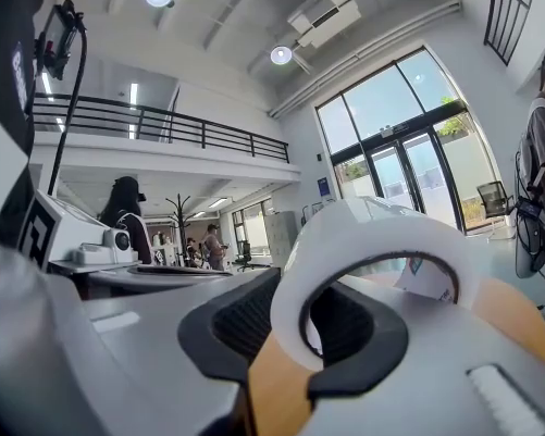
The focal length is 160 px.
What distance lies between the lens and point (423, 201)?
2422 mm

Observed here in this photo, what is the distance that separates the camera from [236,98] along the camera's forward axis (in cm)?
365.5

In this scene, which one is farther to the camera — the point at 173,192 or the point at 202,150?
the point at 173,192

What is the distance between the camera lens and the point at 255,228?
649.3cm

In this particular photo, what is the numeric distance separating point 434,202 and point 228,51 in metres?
6.01

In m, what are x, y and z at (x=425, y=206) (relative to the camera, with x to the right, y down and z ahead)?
(2.984, -0.124, 2.403)

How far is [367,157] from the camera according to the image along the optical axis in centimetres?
313.0

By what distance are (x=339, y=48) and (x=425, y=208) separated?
433.9 centimetres

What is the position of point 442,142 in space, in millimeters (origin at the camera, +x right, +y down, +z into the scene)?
(3202, -1317, 1910)

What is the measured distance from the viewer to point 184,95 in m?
2.90

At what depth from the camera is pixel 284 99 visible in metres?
4.14

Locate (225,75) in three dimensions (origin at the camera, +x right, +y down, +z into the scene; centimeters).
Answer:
(-141.2, -373.9, 340.9)

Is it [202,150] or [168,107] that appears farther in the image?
[168,107]

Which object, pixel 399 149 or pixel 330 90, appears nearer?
pixel 399 149

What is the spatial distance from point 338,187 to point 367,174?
30.21 inches

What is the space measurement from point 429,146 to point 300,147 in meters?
3.13

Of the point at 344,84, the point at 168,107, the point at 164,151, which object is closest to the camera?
the point at 164,151

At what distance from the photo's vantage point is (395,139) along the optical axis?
102.29 inches

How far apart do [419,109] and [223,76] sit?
4.85 meters

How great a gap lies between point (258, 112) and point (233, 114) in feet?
2.80

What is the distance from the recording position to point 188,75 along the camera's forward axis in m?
2.87

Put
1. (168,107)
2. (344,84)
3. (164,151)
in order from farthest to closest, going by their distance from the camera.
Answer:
(168,107) → (344,84) → (164,151)

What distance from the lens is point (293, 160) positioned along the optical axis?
173.66 inches
